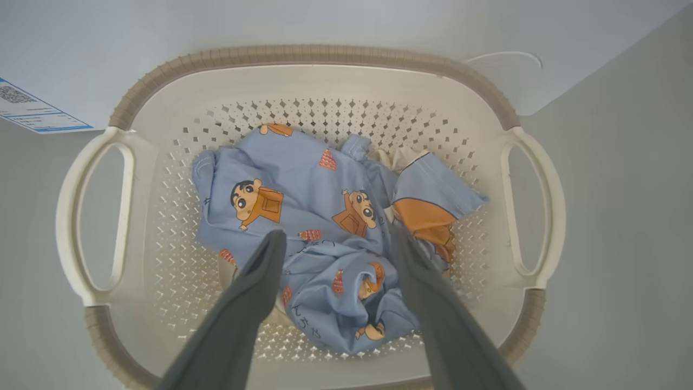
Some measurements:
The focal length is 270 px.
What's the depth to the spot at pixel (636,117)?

It's 34 cm away.

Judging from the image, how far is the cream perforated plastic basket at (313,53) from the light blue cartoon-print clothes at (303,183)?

It's about 11 cm.

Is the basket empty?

No, there is fabric inside it.

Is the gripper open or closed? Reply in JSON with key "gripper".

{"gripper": "open"}

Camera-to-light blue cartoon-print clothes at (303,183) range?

The light blue cartoon-print clothes at (303,183) sit about 25 cm away.

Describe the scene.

A cream perforated plastic basket with two side handles is seen from above, with light blue cartoon-print fabric crumpled inside it. Two dark gripper fingers reach in from the bottom of the view. The surroundings are pale grey, with part of a blue and white label at the left edge.

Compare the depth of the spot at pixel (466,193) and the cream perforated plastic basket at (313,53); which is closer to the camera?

Pretty sure it's the cream perforated plastic basket at (313,53).

